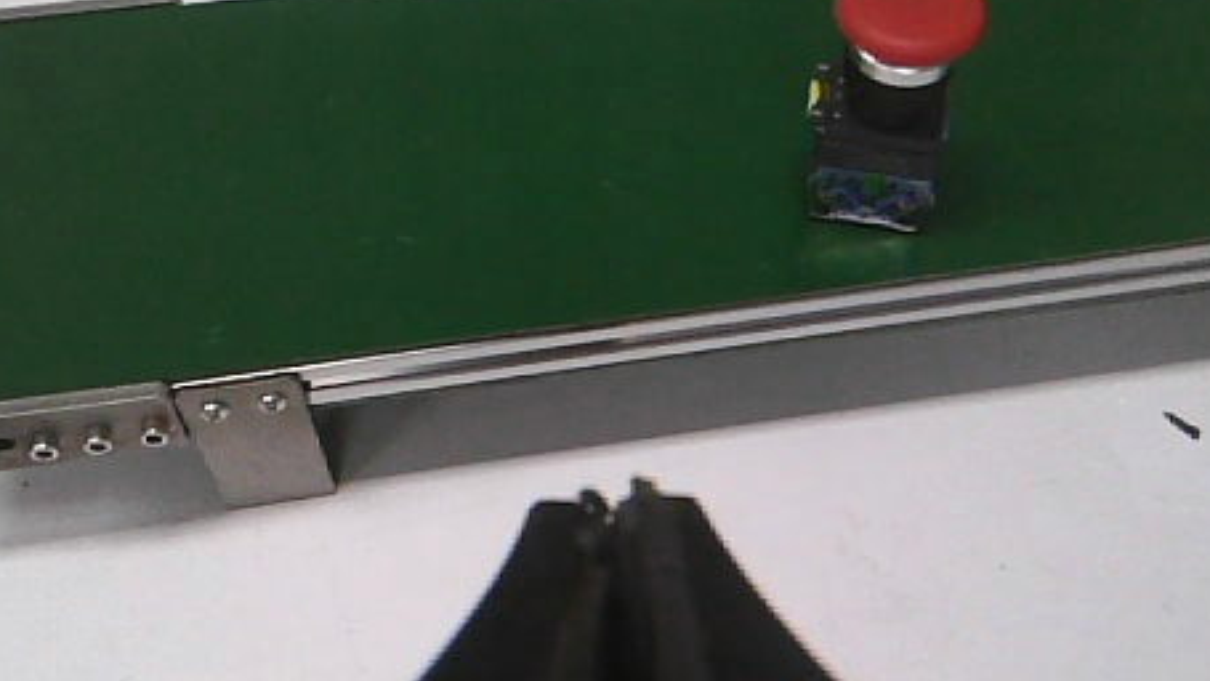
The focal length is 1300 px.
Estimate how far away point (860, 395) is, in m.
0.43
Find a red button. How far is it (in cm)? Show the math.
Location: (908, 9)
Endpoints: (836, 10), (985, 10)
Size in pixels = 985 - 836 = 149 px
Real size ≈ 3.8 cm
Depth = focal length × real size / size in pixels = 1300 × 3.8 / 149 = 33.2 cm
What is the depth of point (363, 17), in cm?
43.3
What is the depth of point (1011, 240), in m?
0.38
